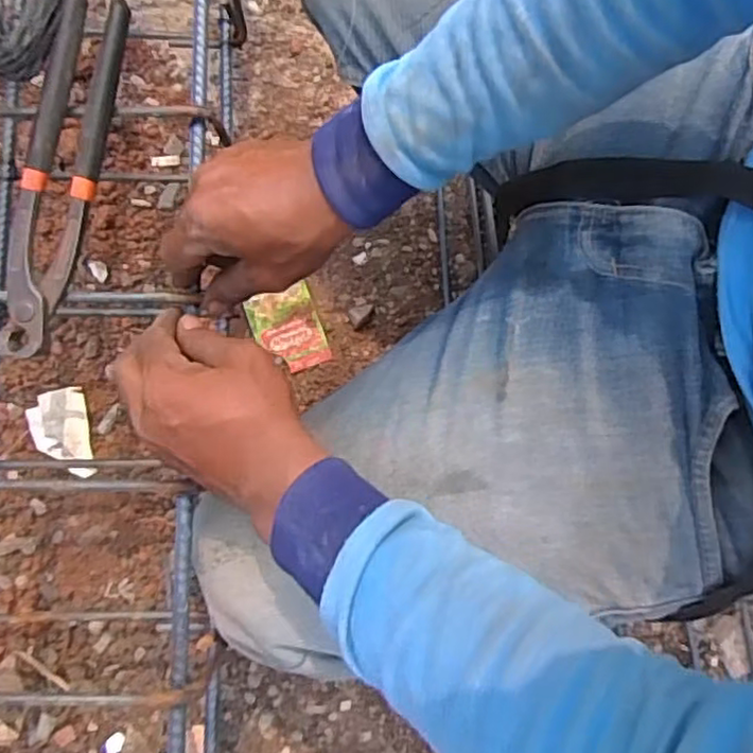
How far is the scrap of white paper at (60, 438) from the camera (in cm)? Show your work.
Edges: (68, 387), (82, 478)
True span ~ 8.7 cm
Span in pixels = sqrt((82 - 68)**2 + (478 - 387)**2) = 92 px
Focal length ~ 700 px
Depth = focal length * true span / span in pixels = 700 * 8.7 / 92 = 66.2 cm
